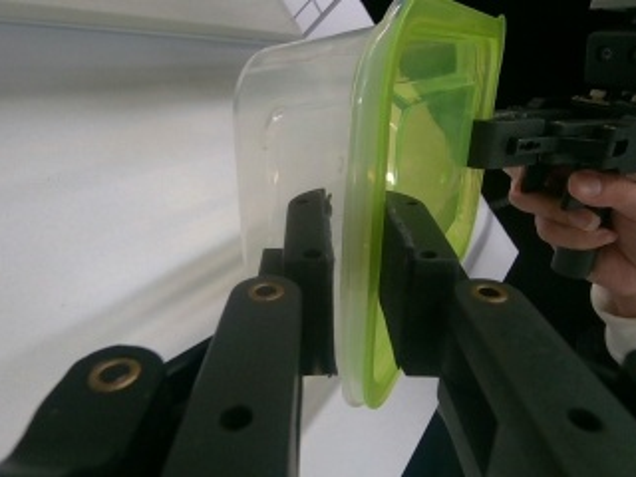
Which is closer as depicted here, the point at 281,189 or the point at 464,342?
the point at 464,342

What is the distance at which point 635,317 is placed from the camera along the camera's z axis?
0.965 ft

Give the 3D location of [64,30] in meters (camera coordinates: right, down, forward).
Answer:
(-0.130, -0.106, 0.221)

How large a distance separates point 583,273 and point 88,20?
0.328 metres

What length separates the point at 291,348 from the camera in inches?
2.45

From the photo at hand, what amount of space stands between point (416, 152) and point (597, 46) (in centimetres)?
14.7

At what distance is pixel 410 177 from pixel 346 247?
4.05 inches

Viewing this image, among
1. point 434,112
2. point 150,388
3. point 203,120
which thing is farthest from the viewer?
point 203,120

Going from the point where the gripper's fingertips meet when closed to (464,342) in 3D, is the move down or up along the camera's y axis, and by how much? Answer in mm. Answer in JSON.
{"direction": "down", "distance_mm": 22}

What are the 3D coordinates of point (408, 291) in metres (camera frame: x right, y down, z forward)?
(0.018, 0.010, 0.084)

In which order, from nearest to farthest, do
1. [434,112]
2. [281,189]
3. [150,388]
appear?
1. [150,388]
2. [281,189]
3. [434,112]

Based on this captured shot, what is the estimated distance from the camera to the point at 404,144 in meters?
0.187

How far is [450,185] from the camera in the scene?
211 mm

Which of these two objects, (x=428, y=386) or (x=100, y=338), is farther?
(x=428, y=386)

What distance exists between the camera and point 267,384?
0.183 ft

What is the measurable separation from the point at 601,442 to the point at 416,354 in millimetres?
44

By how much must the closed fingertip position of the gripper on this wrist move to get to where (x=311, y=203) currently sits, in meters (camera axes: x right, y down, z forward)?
(-0.008, -0.005, 0.006)

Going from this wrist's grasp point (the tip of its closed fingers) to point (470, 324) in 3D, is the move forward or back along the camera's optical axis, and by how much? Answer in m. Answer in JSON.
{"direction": "back", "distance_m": 0.039}

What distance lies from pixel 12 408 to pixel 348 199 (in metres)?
0.133

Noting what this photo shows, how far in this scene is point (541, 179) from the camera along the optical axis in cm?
26.0

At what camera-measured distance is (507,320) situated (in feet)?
0.225

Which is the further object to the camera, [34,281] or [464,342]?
[34,281]

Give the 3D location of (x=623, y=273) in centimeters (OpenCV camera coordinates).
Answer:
(19.9, 2.3, 27.7)

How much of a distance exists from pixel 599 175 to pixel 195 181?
21.3 centimetres

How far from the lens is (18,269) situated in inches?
6.36

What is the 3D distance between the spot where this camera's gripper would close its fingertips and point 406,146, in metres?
0.093

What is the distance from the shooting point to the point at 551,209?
10.20 inches
